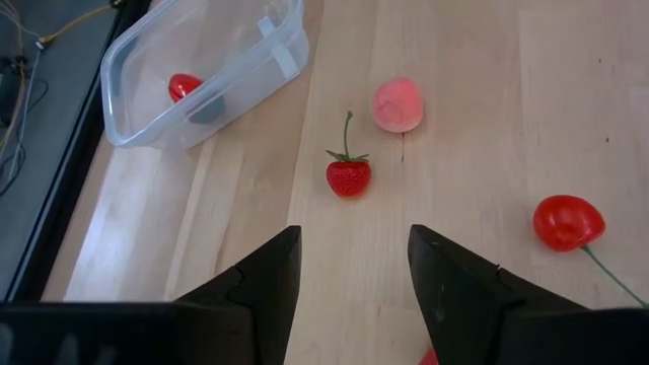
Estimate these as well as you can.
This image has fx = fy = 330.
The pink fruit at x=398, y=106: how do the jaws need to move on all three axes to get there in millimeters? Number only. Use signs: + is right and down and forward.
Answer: 30, -33, 99
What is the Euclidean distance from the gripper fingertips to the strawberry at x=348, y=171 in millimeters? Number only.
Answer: 89
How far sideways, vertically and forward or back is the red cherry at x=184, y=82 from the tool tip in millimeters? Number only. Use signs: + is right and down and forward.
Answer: -129, -44, 184
